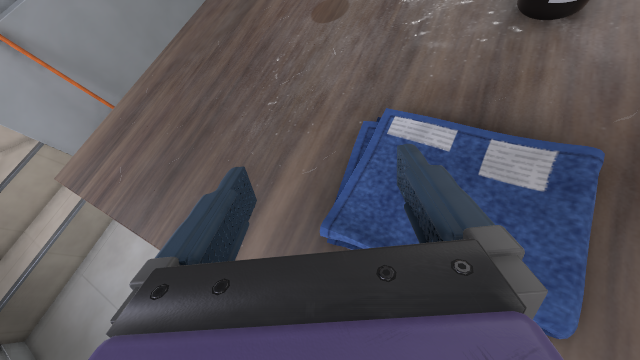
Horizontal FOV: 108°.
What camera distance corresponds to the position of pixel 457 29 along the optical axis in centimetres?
31.3

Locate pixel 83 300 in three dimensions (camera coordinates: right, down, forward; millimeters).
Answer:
(-1224, 623, 1223)

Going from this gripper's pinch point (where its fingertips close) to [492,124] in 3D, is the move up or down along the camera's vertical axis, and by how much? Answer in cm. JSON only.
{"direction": "up", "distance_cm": 5.4}

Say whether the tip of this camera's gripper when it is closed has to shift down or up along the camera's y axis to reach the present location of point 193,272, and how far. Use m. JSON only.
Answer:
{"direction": "down", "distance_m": 0.030}

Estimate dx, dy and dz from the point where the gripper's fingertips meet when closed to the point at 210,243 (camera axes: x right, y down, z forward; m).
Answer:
(-0.050, 0.031, -0.049)

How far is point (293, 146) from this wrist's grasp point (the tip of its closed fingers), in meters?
0.161

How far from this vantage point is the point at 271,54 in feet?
1.321

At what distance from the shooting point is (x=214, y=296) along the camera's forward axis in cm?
6.1

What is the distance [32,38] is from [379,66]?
1.763 metres

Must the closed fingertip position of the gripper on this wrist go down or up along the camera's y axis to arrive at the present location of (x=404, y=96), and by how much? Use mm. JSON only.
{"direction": "up", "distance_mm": 99}

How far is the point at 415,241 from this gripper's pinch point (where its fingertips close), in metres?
0.108

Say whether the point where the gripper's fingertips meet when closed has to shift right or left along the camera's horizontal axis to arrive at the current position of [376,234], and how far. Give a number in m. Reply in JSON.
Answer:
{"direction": "right", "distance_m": 0.048}

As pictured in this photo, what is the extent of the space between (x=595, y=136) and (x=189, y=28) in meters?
0.694

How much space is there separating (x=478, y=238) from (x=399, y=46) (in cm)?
33.2

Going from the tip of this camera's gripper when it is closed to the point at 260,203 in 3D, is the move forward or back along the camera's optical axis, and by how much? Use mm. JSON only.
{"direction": "forward", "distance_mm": 129}

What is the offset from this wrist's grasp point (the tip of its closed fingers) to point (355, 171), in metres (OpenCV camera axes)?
(0.035, -0.005, 0.086)

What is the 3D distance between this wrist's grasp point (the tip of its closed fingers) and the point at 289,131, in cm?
18.1

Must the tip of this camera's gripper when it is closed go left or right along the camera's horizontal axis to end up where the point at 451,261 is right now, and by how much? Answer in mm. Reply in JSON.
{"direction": "right", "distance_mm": 31}

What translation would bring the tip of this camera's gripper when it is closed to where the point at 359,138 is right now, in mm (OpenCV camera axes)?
(43, -43, 110)

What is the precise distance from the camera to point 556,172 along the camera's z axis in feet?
0.630
